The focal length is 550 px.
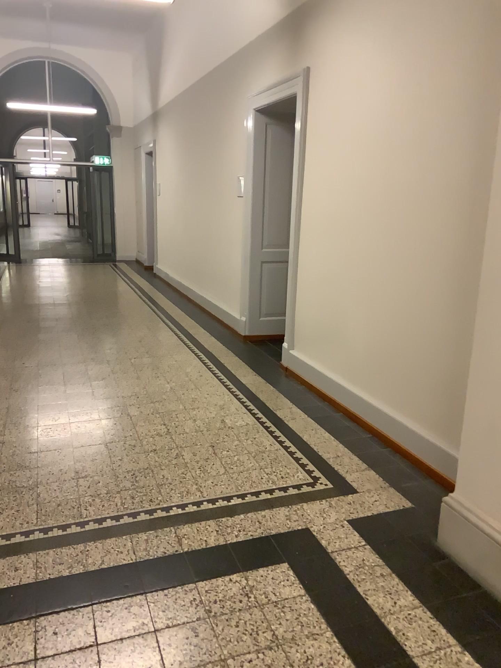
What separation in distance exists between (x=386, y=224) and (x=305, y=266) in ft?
3.83

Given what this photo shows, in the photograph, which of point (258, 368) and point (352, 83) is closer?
point (352, 83)

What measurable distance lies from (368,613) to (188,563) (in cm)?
75

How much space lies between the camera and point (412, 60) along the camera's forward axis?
318cm

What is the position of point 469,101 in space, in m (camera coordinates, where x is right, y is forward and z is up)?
(1.10, 2.76, 1.12)

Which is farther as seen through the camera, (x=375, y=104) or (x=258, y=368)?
(x=258, y=368)

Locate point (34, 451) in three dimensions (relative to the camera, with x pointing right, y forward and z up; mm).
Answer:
(-1272, 3270, -736)

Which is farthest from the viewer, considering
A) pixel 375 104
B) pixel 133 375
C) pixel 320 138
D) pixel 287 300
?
pixel 287 300

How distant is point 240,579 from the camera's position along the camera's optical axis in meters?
2.23

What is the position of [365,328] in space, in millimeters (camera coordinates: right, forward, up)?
(796, 3807, -15)

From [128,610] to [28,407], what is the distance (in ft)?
7.27

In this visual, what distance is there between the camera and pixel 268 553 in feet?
7.87

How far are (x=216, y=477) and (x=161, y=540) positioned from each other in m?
0.62

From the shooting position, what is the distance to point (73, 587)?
85.4 inches

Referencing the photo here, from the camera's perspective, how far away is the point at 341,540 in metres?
2.51

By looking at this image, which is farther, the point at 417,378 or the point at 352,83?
the point at 352,83

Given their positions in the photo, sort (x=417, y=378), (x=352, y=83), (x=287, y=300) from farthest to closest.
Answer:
1. (x=287, y=300)
2. (x=352, y=83)
3. (x=417, y=378)

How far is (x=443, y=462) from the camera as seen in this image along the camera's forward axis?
303cm

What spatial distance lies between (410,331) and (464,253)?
644mm

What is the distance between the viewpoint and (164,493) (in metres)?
2.87

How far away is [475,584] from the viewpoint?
226cm

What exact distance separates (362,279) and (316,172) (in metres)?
1.06

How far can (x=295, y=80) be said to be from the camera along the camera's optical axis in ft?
14.9
